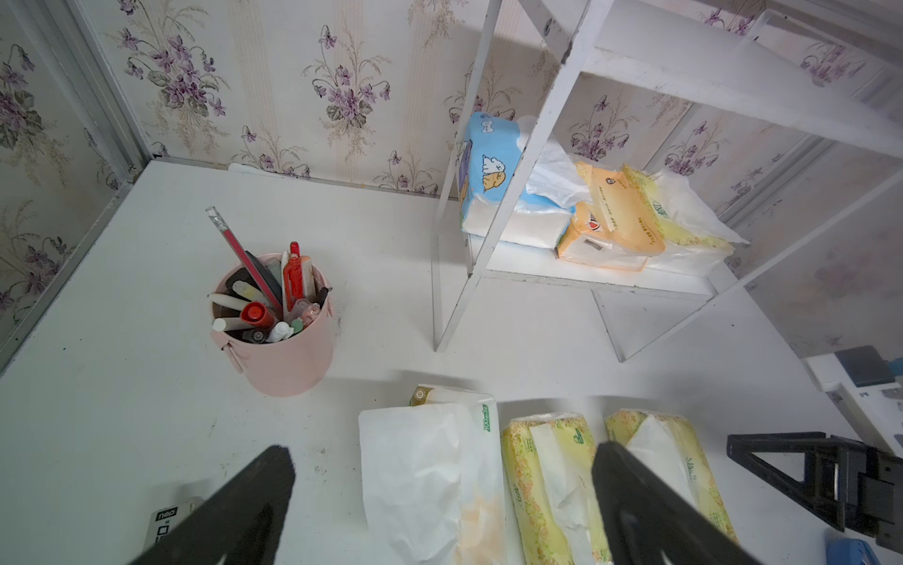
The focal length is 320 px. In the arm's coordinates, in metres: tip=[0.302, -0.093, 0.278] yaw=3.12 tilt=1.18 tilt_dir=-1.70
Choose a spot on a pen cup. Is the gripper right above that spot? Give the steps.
Pen cup: at (283, 367)
Going straight down, the gripper lands at: (382, 519)
Gap right in the image ≈ -0.103 m
Gap up in the image ≈ 0.105 m
Image right, in the arm's axes = (cos(yaw), sin(yaw)) = (cos(3.12), sin(3.12)) = (-1.000, 0.022)
Image up, in the arm's axes = (-sin(yaw), cos(yaw)) = (-0.022, -1.000)
Move = gap right × image right + gap up × image up = -0.103 × (-1.000, 0.022) + 0.105 × (-0.022, -1.000) = (0.101, -0.107) m
New position = tip + move = (0.302, -0.093) + (0.101, -0.107) = (0.403, -0.200) m
Length of the move = √(0.101² + (-0.107)²) = 0.147 m
Lined up (within 0.02 m)? 0.147 ≥ 0.02, so no
